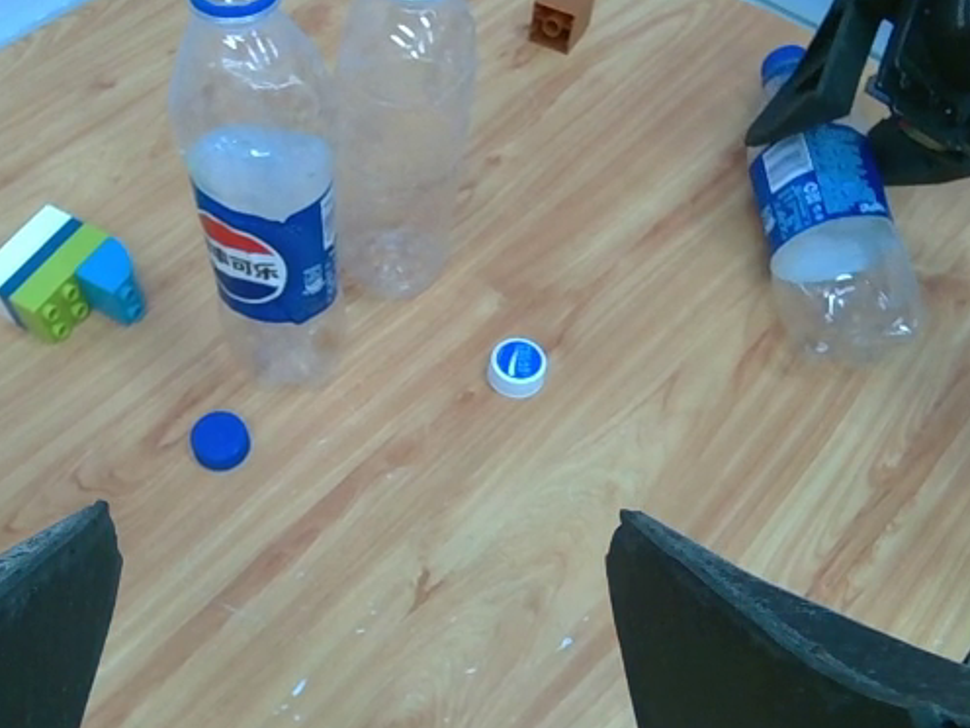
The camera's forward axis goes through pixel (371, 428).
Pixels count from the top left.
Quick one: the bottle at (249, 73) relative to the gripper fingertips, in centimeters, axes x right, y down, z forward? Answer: [-4.2, -14.3, 14.9]
